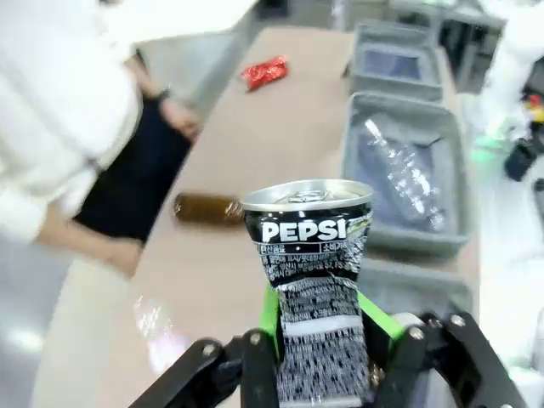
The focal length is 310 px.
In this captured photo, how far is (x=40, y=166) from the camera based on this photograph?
417 mm

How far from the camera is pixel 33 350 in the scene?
1.30 metres

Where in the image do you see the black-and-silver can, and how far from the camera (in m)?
[309,246], 0.104 m

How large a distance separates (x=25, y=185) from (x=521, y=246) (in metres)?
1.08

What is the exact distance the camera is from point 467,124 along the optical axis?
78.8 cm

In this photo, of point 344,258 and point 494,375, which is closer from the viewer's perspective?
point 494,375

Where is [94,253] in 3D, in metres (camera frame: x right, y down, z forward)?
(-0.386, 0.071, 0.565)

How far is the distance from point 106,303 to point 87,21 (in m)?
1.42

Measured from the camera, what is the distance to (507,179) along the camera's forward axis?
69.2 cm

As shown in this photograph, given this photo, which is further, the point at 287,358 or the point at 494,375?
the point at 287,358

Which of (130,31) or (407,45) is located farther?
(130,31)

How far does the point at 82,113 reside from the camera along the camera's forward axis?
1.462 ft

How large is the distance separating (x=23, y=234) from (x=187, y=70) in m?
2.14

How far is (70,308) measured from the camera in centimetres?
141.8

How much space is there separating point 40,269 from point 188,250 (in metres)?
1.56

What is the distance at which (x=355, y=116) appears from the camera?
569mm

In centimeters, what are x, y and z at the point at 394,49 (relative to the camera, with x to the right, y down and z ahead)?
(33.5, -48.8, 74.5)

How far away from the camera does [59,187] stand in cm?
47.1
